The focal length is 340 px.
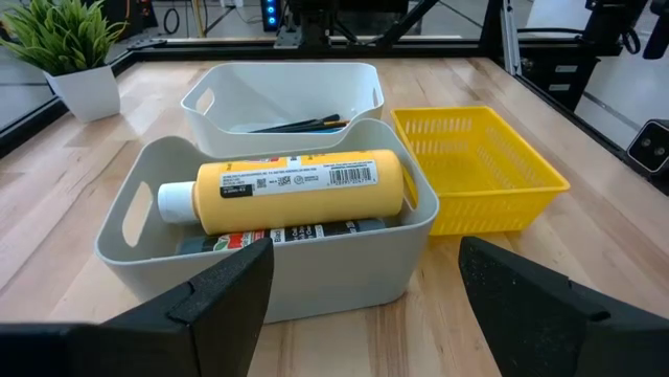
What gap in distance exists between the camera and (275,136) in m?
0.322

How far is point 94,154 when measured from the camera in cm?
39.9

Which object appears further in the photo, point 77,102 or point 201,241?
point 77,102

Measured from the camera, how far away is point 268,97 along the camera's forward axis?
1.437ft

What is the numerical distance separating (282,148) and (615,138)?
42.7cm

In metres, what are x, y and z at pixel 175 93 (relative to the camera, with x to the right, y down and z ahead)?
(-0.263, -0.158, 0.545)

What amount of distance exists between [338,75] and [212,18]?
3.684m

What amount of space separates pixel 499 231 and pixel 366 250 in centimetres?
16.4

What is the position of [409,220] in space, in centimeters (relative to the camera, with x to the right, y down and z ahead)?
(4.9, 2.0, 23.3)

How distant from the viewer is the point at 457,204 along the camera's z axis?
0.260 meters

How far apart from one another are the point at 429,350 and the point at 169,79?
606mm

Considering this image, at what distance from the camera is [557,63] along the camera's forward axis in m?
0.731

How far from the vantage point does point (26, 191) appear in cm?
34.1

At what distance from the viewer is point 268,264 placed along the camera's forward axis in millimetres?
98

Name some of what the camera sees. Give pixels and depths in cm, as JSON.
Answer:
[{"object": "grey bin", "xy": [146, 241], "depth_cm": 22.5}]

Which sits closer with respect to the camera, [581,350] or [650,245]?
[581,350]

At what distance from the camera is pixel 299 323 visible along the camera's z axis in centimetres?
23.3

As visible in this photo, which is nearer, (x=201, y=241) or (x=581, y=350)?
(x=581, y=350)
